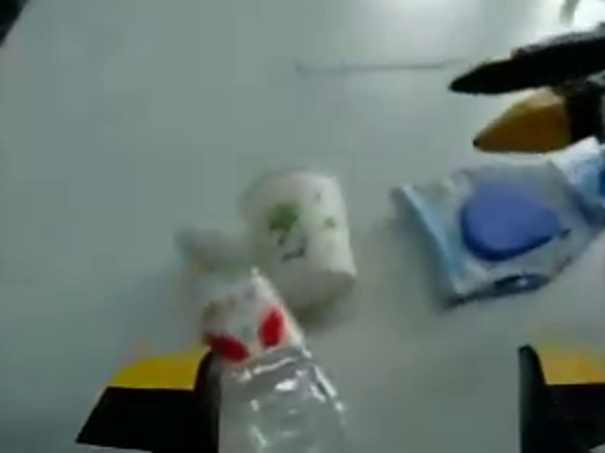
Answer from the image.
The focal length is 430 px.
- the paper cup near (296, 213) measured width (centimetres): 6.1
- lens-to-paper cup near (296, 213) distance (centimetres): 27.1
- the paper cup near (296, 213) size along longest axis (centimetres): 9.1
